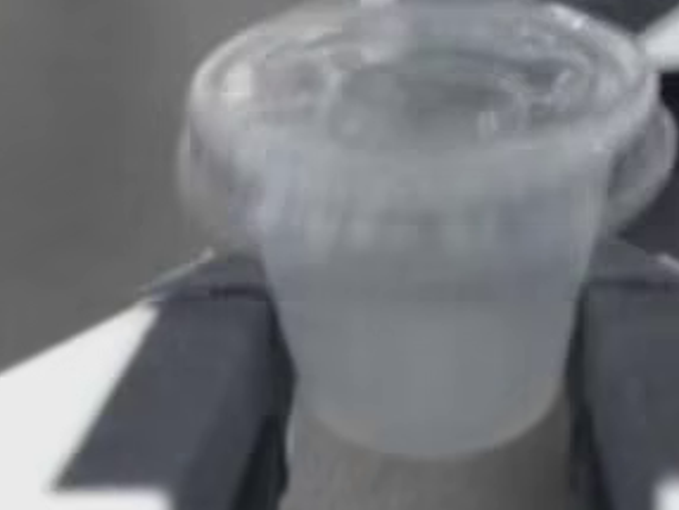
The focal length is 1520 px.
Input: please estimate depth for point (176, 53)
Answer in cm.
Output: 56.3 centimetres
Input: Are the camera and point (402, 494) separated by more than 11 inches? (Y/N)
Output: Y
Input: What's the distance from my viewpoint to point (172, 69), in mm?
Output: 553 millimetres
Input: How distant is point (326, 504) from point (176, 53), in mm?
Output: 239 millimetres
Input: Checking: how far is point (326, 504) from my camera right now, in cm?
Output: 37.5 centimetres
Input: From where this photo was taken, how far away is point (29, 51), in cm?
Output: 56.5 centimetres
